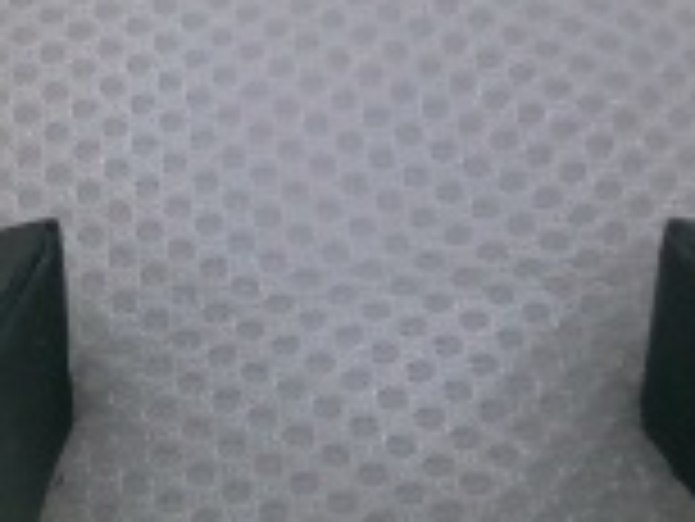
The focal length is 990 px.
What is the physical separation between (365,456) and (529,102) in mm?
56

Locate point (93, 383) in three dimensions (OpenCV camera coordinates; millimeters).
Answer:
(-31, 15, 118)

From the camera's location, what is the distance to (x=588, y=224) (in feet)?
0.431

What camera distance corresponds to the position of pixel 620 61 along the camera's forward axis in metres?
0.145

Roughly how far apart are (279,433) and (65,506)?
0.026m

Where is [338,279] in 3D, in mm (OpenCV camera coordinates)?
(-1, 2, 127)

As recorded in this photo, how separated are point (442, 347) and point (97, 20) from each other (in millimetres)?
68

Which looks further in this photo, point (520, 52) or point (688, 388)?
point (520, 52)

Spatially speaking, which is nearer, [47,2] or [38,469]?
[38,469]

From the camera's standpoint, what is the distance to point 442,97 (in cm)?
14.0

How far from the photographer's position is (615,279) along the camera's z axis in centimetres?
12.8

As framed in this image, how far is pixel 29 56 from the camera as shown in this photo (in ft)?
0.442

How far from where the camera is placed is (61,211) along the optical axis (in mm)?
125

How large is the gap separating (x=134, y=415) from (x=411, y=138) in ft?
0.173

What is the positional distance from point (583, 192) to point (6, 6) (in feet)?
0.279

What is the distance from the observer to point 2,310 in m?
0.085

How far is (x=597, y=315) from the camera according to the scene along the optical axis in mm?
127

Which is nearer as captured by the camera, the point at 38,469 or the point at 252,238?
the point at 38,469

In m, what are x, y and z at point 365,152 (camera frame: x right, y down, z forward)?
(0.002, -0.015, 0.135)

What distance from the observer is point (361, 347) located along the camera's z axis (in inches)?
4.86

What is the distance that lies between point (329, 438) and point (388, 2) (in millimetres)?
67
